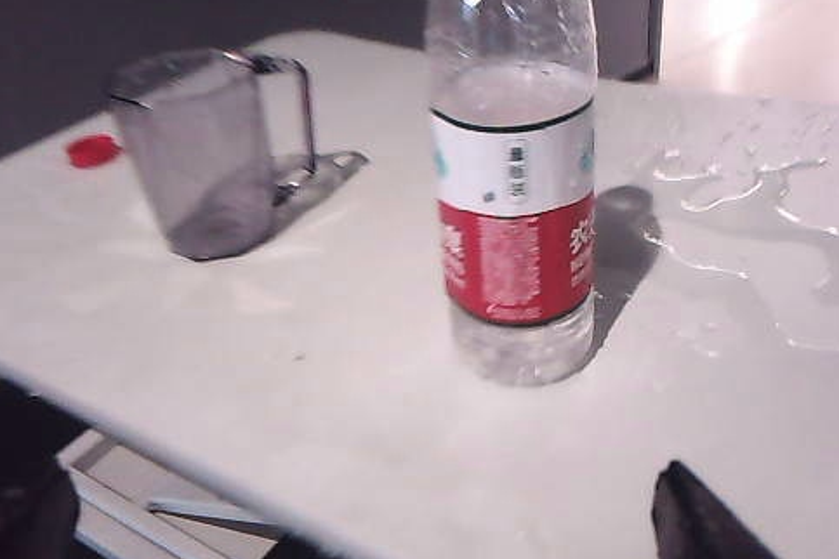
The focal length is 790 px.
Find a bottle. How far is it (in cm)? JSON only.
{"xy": [509, 35], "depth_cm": 27.6}
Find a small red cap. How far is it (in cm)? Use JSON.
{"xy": [92, 150], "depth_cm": 58.2}
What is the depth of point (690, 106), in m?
0.595
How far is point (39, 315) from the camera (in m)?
0.427
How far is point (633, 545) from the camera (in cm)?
27.9
